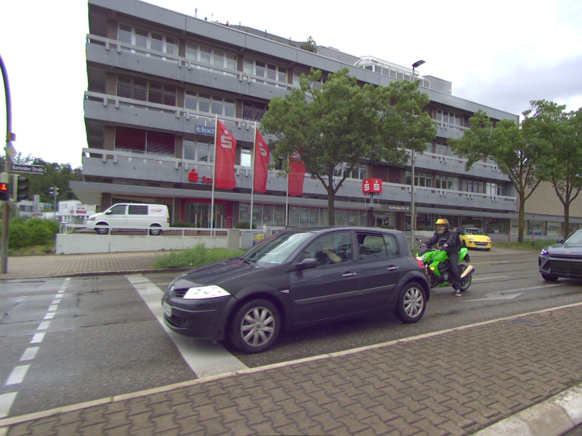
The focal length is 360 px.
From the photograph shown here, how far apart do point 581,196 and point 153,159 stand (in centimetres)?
6887

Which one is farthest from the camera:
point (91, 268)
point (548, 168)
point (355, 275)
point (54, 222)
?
point (548, 168)

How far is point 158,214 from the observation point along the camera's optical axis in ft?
75.9

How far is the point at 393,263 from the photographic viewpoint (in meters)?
5.24

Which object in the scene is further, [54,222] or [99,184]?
[99,184]

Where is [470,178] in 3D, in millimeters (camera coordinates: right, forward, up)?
(23731, 46890, 5028)

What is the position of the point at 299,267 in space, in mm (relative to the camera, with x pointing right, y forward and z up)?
(104, 4523, -600)

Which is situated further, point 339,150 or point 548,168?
point 548,168

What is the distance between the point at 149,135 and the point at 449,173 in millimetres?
36792

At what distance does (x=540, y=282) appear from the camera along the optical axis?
8.97 metres

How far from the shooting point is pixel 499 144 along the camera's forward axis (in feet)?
84.3

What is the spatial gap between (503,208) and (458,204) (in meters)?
9.86

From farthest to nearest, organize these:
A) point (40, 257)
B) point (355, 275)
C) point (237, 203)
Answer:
point (237, 203)
point (40, 257)
point (355, 275)

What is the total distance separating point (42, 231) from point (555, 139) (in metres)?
32.9

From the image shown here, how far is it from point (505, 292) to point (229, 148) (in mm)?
16563

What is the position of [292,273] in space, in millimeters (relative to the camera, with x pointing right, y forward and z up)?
(19, 4324, -646)

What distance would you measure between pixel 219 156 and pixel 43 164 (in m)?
10.0

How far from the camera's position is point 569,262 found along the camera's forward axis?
29.8 ft

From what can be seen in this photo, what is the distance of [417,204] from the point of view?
39505 mm

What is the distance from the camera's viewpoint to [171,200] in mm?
33776

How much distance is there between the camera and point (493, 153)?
2733 cm

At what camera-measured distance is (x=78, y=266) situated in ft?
40.0

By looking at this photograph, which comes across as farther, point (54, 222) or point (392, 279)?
point (54, 222)
